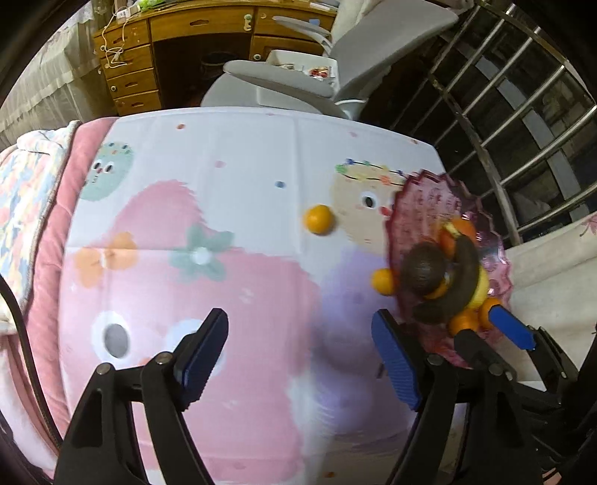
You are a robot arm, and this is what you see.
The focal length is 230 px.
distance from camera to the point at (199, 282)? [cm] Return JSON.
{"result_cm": 23.7}
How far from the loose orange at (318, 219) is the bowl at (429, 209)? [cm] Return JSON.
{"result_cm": 18.1}
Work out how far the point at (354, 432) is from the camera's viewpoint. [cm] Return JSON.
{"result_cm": 21.5}
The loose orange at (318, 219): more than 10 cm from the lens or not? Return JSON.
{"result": true}
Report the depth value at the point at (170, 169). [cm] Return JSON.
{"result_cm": 27.0}
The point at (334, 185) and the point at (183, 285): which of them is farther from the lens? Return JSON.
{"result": "point at (334, 185)"}
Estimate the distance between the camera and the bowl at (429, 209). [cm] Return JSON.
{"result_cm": 30.1}
